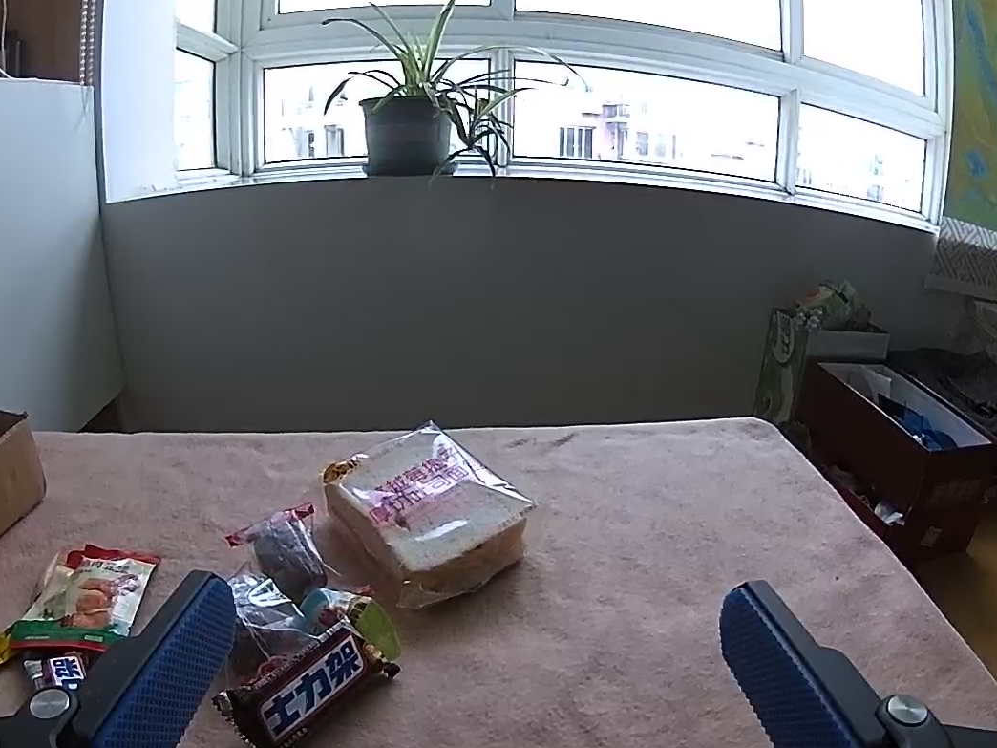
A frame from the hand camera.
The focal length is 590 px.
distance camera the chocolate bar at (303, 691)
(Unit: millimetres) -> I'd estimate 216 millimetres.
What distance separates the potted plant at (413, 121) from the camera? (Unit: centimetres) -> Close to 77.2 centimetres.
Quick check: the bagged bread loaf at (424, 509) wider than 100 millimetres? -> no
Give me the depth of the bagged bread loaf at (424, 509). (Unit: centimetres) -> The bagged bread loaf at (424, 509) sits about 31.8 centimetres away.
